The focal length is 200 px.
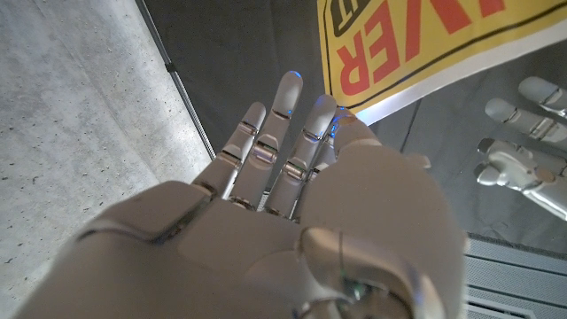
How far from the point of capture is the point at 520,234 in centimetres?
69.8

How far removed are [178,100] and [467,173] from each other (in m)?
1.063

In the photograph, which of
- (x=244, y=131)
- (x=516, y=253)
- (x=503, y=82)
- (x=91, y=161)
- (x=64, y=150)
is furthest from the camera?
(x=516, y=253)

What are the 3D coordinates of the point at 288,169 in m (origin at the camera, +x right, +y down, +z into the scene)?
(0.001, 0.002, 0.129)

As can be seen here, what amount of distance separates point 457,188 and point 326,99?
750 millimetres

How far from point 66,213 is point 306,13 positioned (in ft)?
2.502

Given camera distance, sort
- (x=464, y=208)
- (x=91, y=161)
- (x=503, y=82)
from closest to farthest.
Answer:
(x=503, y=82)
(x=91, y=161)
(x=464, y=208)

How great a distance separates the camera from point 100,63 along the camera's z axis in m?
0.541

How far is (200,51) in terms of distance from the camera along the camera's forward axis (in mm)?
606

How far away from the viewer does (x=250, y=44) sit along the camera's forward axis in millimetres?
548

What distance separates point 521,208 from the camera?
24.84 inches

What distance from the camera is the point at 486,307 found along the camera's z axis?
1038 millimetres

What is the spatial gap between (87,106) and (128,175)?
0.217 metres

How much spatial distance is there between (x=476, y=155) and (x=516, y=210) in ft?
0.896

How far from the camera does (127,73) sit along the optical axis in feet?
2.005

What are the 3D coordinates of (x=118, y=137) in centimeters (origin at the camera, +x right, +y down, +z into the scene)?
(-52.3, -8.2, 60.9)

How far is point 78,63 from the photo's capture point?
49.6cm

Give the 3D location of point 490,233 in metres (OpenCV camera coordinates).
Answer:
(0.754, 0.230, 0.732)

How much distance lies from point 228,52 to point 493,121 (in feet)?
2.383

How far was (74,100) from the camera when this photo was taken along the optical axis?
49.7 cm

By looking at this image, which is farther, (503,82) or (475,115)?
(475,115)

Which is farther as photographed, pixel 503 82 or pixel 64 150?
pixel 64 150

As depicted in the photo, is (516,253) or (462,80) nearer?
(462,80)
